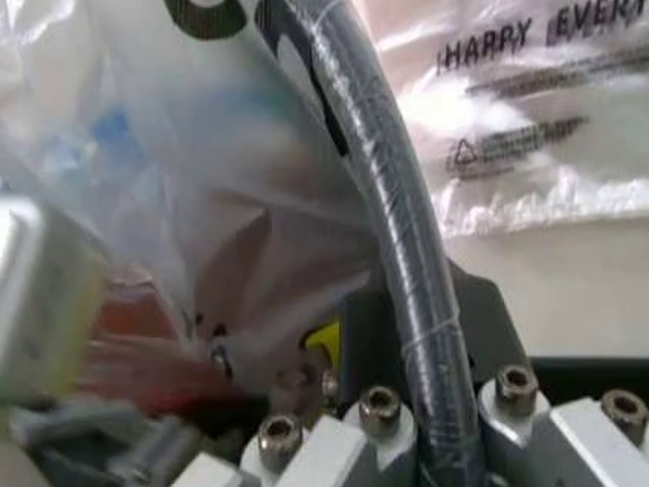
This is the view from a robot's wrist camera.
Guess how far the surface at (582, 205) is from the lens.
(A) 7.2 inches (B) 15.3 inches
(B) 15.3 inches
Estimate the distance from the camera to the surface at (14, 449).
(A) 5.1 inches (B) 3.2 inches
(A) 5.1 inches
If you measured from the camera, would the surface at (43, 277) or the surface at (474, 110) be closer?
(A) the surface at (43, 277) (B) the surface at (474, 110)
(A) the surface at (43, 277)
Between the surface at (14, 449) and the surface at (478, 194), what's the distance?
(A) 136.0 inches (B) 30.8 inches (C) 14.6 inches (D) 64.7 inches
(C) 14.6 inches
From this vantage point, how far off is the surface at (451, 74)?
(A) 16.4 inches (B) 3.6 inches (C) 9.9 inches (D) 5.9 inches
(A) 16.4 inches
